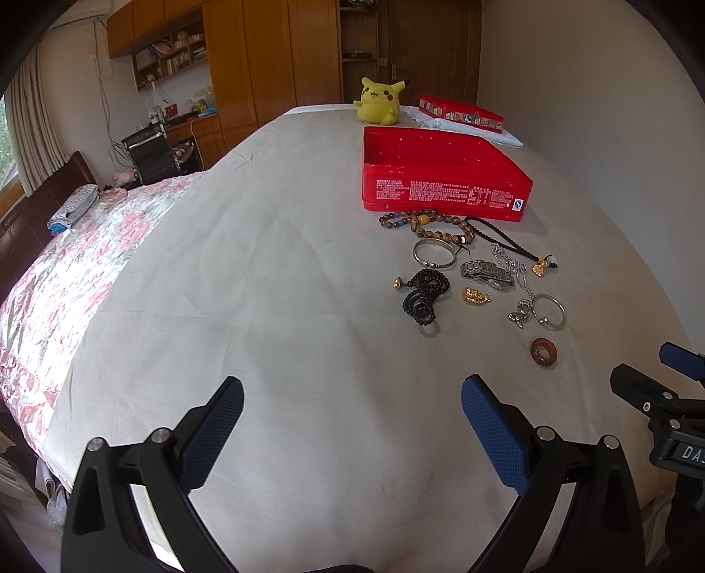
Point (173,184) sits 133.3 centimetres from the camera.
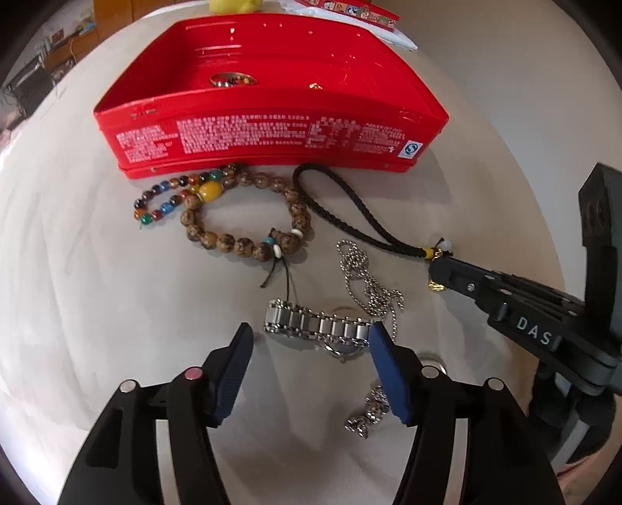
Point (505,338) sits 16.3 centimetres from the camera.
